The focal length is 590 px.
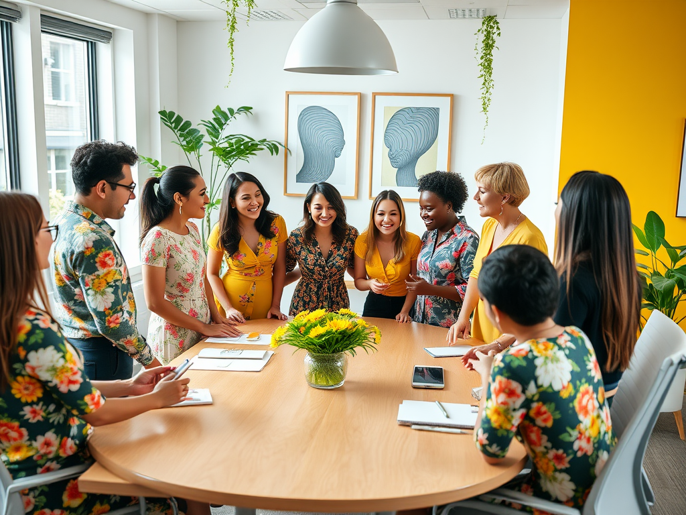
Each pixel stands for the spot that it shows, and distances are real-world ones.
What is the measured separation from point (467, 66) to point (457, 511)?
3936 millimetres

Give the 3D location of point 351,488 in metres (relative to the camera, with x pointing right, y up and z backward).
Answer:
(0.02, -0.56, -1.43)

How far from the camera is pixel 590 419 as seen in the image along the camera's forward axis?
154cm

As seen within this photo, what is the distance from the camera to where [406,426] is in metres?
1.79

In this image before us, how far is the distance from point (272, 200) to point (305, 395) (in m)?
3.56

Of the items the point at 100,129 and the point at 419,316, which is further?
the point at 100,129

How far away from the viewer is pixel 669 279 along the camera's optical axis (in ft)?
11.9

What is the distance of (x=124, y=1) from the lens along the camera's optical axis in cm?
446

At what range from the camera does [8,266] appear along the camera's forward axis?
1.45 m

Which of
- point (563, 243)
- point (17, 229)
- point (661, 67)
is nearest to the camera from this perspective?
point (17, 229)

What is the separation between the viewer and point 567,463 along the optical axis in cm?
154

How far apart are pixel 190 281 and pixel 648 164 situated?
10.6ft

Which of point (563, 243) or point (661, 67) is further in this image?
point (661, 67)

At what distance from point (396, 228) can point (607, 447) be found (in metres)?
1.83

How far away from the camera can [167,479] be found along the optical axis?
57.1 inches

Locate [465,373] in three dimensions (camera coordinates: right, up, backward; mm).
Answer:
(475, -449, -2307)

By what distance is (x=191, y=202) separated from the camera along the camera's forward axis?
273 cm

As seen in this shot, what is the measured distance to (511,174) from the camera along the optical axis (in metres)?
2.65

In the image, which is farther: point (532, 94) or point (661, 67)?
point (532, 94)

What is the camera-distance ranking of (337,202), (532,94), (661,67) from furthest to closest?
(532,94) > (661,67) > (337,202)

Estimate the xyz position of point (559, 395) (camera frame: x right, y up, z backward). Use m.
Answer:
(0.54, -0.34, -1.47)

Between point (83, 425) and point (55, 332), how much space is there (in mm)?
308

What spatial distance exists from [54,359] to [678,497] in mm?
2889
